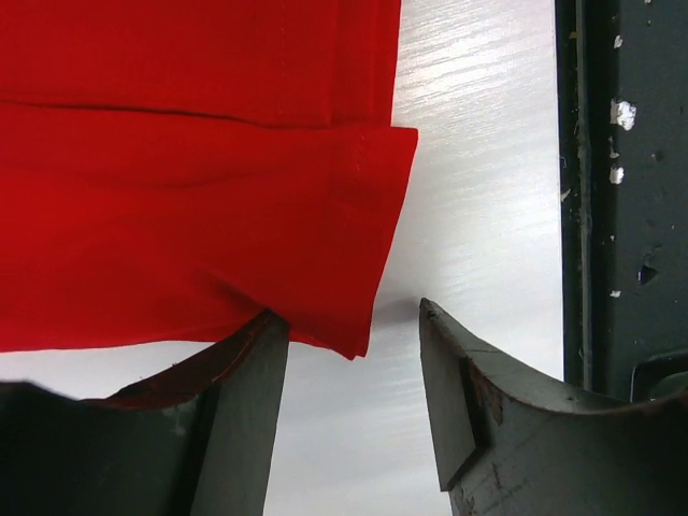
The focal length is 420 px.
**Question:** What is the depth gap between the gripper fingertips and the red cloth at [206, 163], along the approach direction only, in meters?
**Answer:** 0.018

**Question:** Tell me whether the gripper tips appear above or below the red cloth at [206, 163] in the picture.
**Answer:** below

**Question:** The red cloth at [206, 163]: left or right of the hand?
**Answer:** left

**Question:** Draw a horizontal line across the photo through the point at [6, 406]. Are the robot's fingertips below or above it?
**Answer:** above

